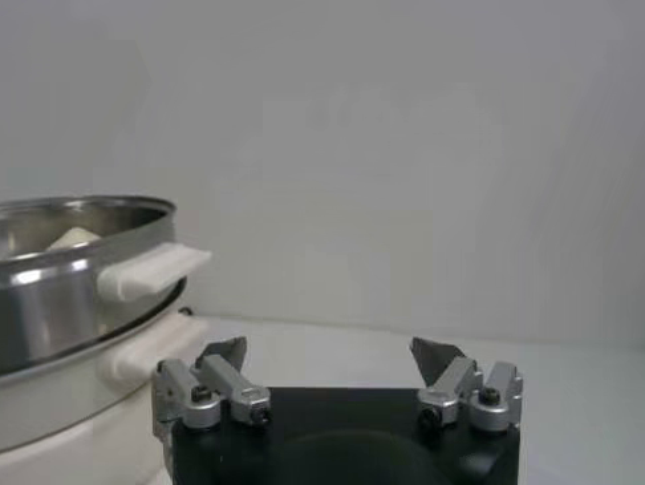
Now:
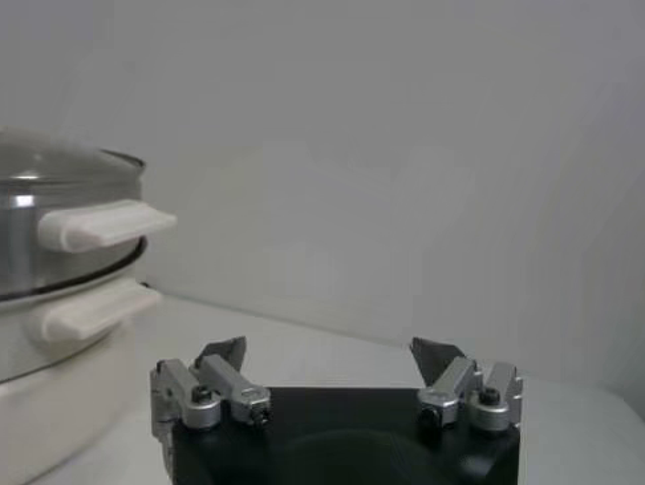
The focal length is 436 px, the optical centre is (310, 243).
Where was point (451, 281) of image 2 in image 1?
[475, 264]
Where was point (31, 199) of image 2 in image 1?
[85, 263]
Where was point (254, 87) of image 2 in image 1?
[259, 108]
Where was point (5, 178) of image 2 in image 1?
[62, 250]
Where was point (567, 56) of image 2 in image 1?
[558, 32]
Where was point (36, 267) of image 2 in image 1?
[98, 317]
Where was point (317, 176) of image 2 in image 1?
[332, 183]
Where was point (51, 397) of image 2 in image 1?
[126, 428]
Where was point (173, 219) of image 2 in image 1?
[209, 255]
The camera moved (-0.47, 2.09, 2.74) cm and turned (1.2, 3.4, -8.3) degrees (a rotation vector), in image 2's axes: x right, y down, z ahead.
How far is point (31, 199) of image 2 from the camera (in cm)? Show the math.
In image 1: (85, 263)
Lens distortion: small
Corrected for the turn = (85, 263) rotated by (-1.2, -3.4, 8.3) degrees = (50, 237)
Shift in y = 237 - 199 = 38 px
Pixels from centre = 237 - 243 = -6 px
Depth = (focal length * move down - pixels from centre * move ahead) / shift = (436 * 2.09 - (-6) * 2.74) / 38 = (911.24 - (-16.44)) / 38 = 927.68 / 38 = 24.4 cm
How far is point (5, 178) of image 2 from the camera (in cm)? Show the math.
In image 1: (62, 250)
Lens distortion: small
Corrected for the turn = (62, 250) rotated by (-1.2, -3.4, 8.3) degrees = (28, 220)
Shift in y = 220 - 178 = 42 px
Pixels from centre = 220 - 243 = -23 px
Depth = (focal length * move down - pixels from centre * move ahead) / shift = (436 * 2.09 - (-23) * 2.74) / 42 = (911.24 - (-63.02)) / 42 = 974.26 / 42 = 23.2 cm
